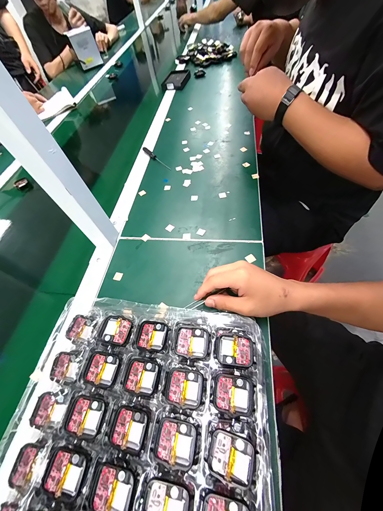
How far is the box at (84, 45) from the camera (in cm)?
108.7
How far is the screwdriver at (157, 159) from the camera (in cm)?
58.4
